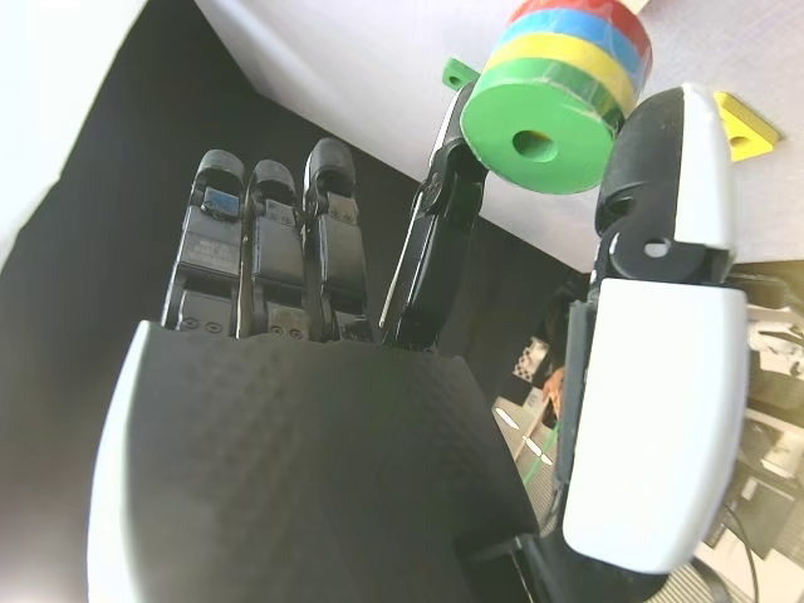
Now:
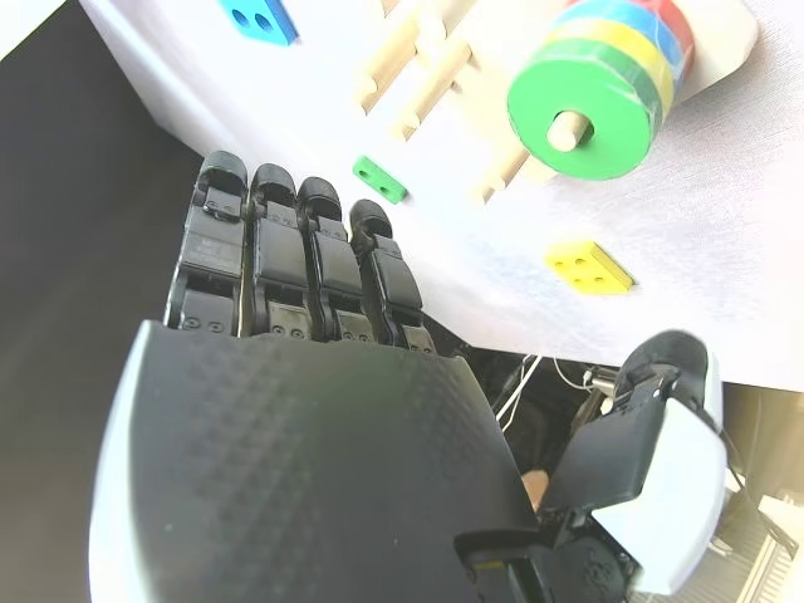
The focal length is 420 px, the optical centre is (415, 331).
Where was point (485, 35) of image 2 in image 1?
out of view
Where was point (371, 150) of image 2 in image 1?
[460, 48]
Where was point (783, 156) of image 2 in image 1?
out of view
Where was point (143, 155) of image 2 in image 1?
[247, 121]
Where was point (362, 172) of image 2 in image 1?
[453, 78]
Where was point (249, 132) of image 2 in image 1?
[338, 69]
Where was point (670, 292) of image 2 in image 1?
out of view
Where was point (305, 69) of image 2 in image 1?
out of view
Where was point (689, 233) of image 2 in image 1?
out of view
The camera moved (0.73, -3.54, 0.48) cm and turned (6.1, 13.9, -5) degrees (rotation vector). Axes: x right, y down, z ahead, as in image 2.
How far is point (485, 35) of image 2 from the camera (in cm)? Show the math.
In image 1: out of view, so can't triangulate
Depth ≈ 14.8 cm
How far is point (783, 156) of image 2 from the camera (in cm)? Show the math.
In image 1: out of view, so can't triangulate
Depth ≈ 14.4 cm
